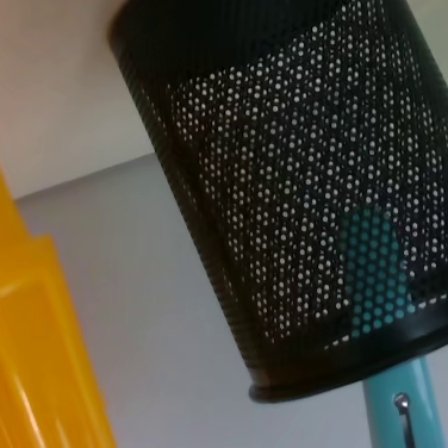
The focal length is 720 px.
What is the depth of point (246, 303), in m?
0.17
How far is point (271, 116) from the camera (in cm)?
16.4
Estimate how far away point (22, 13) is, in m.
0.16
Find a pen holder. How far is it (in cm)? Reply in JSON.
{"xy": [324, 175], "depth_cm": 16.2}
